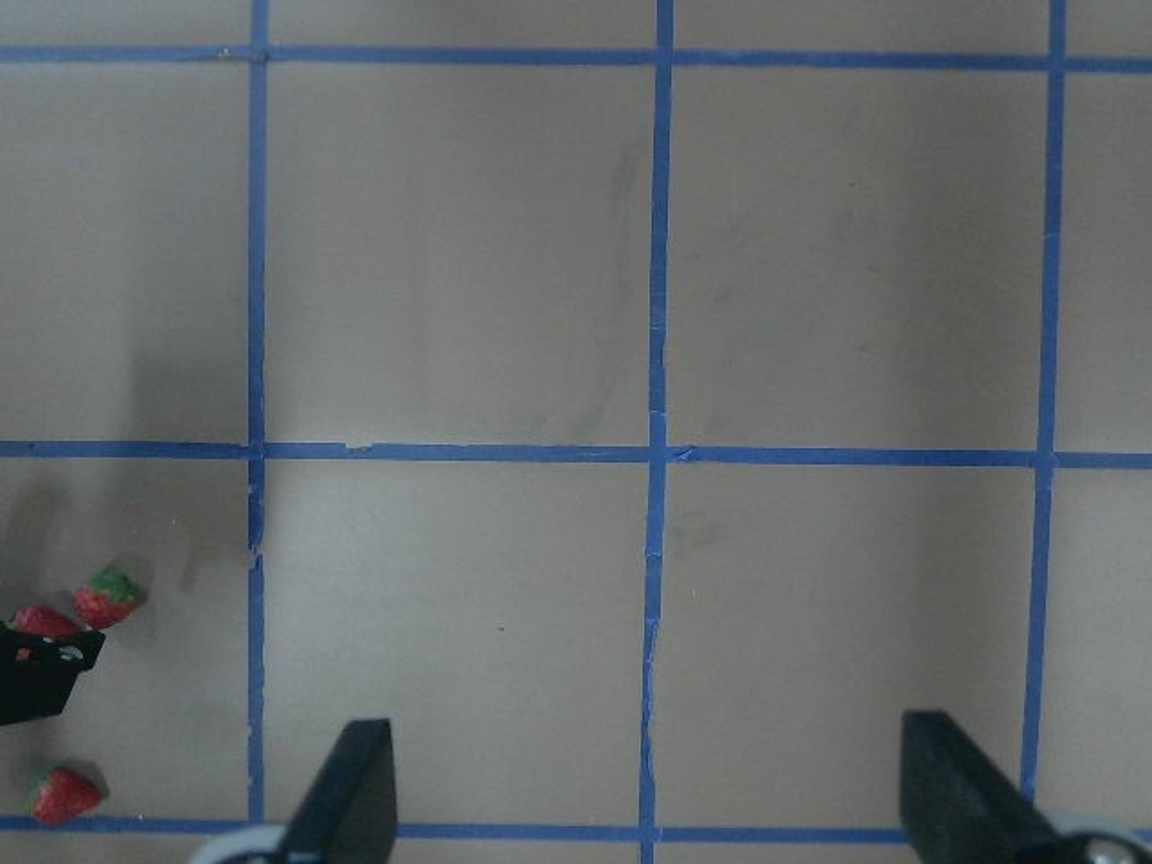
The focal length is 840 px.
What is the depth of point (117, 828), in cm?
52.0
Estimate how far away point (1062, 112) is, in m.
0.50
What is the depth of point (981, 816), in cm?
11.5
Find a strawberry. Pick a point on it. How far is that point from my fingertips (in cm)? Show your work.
Where the fingertips would meet: pixel (641, 735), depth ~ 16.0 cm
Strawberry: pixel (105, 602), depth ~ 48.2 cm
Forward = object depth - fingertip depth = 48.2 - 16.0 = 32.2 cm
Right of the fingertips ~ -28.6 cm
Down from the fingertips ~ 3.9 cm
Total distance = sqrt(forward**2 + right**2 + down**2) = sqrt(32.2**2 + (-28.6)**2 + 3.9**2) = 43.2 cm
